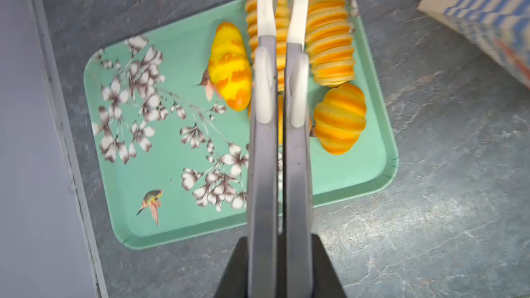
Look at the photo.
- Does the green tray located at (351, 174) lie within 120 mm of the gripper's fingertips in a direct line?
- No
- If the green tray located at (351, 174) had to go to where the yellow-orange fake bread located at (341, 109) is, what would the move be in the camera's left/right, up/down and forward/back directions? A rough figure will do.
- 26 mm to the left, 88 mm up and 44 mm back
